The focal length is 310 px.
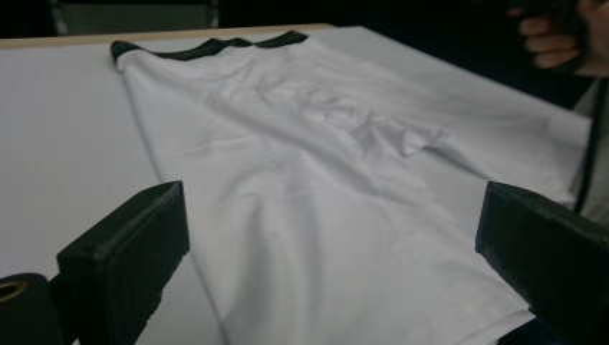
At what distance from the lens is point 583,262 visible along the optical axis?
0.06 metres

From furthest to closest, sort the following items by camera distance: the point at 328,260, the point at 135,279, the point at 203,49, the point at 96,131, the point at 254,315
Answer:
the point at 203,49 → the point at 96,131 → the point at 328,260 → the point at 254,315 → the point at 135,279

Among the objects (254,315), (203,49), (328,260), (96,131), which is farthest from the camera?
(203,49)

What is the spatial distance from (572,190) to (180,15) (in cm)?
188.0

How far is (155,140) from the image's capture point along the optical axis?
0.835 feet

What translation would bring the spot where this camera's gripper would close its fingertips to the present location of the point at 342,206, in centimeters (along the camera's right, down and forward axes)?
(1.9, 2.0, 12.4)

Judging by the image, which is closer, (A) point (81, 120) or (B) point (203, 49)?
(A) point (81, 120)

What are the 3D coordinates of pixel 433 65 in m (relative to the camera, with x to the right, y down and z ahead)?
(0.251, -0.205, 0.597)

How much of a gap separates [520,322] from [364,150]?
178 millimetres

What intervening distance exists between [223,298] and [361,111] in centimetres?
26.0

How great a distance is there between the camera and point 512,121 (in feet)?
1.46

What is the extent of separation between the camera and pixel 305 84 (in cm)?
40.1

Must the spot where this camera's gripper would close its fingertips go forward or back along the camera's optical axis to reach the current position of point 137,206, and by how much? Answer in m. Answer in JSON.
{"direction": "back", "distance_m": 0.041}

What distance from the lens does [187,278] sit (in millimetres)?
169

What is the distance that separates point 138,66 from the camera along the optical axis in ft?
1.12

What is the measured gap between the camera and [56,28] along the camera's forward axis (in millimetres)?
1302

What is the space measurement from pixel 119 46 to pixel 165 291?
0.31m

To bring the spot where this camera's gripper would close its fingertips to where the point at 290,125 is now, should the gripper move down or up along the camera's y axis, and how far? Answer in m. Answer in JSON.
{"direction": "up", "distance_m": 0.052}

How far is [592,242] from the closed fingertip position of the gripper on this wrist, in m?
0.07

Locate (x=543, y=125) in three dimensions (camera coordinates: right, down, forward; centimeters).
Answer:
(35.7, -6.8, 45.7)

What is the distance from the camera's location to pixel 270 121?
306 mm

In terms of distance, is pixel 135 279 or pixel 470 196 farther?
pixel 470 196

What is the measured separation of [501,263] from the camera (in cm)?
8.1

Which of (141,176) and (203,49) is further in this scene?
(203,49)

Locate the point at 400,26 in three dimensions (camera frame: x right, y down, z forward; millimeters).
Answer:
(244, -365, 779)

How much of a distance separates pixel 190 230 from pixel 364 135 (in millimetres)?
202

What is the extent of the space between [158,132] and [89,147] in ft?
0.17
